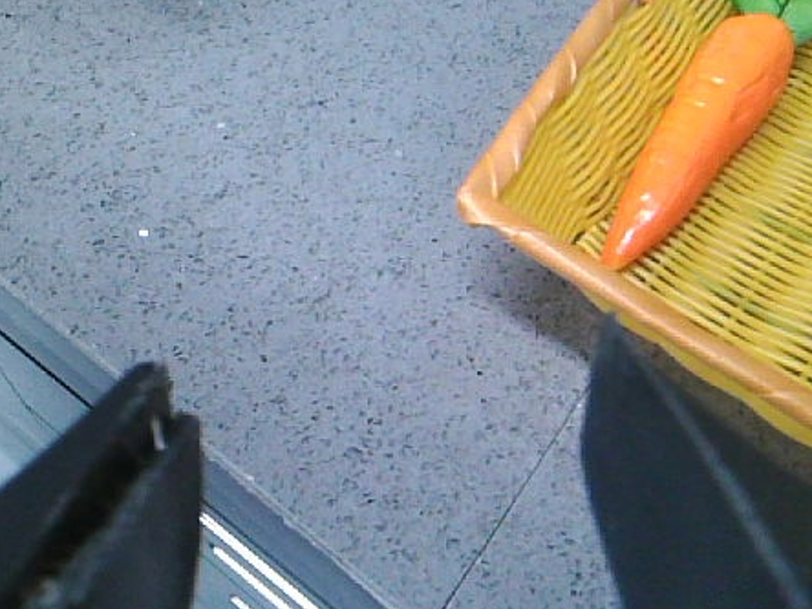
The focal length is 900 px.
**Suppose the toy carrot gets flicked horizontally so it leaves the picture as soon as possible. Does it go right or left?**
right

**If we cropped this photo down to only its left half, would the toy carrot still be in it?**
no

